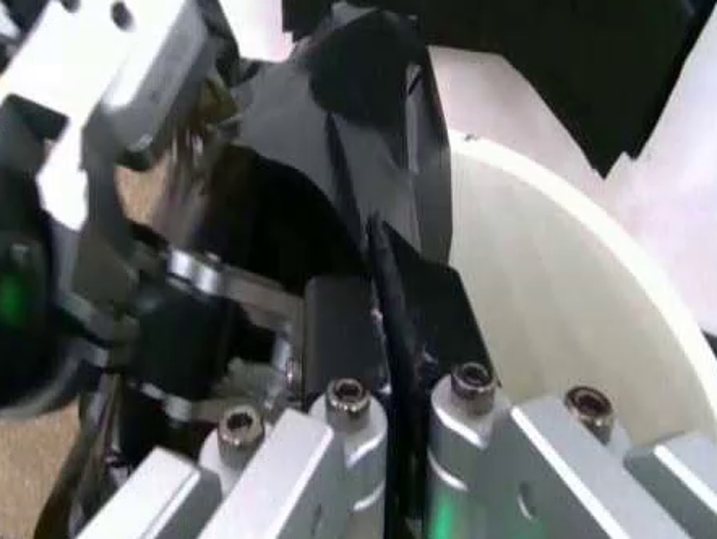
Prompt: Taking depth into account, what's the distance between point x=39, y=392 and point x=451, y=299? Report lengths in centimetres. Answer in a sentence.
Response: It comes to 10.9 centimetres.

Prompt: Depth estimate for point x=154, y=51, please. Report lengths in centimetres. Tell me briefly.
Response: Around 14.6 centimetres.

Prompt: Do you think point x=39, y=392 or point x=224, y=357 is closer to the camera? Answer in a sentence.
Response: The nearer one is point x=39, y=392.

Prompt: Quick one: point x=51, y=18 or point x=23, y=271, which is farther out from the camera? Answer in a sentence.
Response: Point x=51, y=18 is the more distant one.

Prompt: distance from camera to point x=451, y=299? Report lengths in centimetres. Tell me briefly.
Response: Depth: 11.2 centimetres.

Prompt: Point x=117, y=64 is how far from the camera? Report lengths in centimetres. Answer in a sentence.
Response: I'd estimate 14.3 centimetres.

